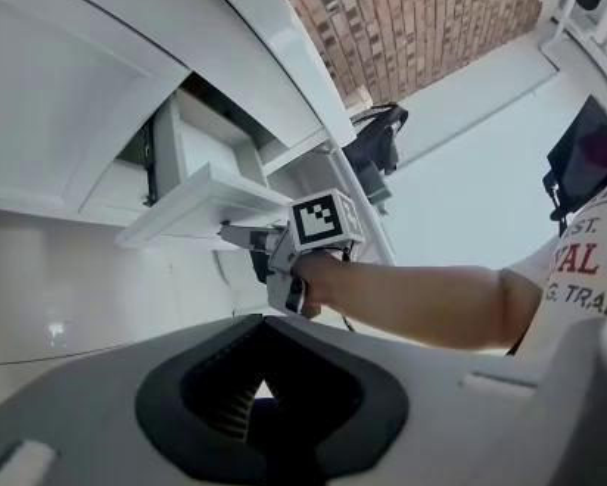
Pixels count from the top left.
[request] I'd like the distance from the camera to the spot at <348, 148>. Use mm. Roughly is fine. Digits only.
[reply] 1019
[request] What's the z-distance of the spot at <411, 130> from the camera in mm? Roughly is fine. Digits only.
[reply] 1415
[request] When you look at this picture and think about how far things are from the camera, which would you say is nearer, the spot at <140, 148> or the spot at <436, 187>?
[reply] spot at <140, 148>
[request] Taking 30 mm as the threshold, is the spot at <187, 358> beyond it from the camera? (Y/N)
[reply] Y
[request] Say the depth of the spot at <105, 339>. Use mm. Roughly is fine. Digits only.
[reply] 442
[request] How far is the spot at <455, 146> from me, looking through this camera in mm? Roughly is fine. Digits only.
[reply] 1351
